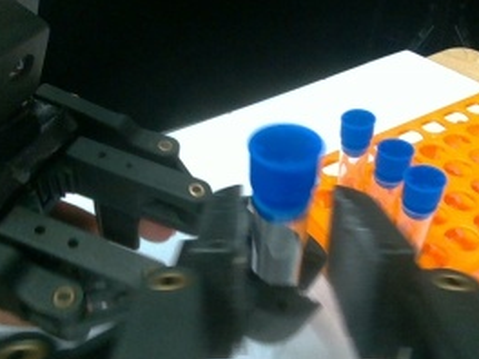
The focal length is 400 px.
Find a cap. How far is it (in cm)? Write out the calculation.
Pixel: (423, 176)
Opposite edges: (424, 165), (424, 216)
Size in the image = 216 - 165 = 51 px
Physical size ≈ 2.1 cm
Distance from the camera = focal length * physical size / size in the image = 400 * 2.1 / 51 = 16.5 cm
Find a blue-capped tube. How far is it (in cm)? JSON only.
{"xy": [283, 144], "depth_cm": 6.8}
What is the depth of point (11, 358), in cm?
7.2
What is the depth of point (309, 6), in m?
1.10
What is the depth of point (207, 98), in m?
1.05
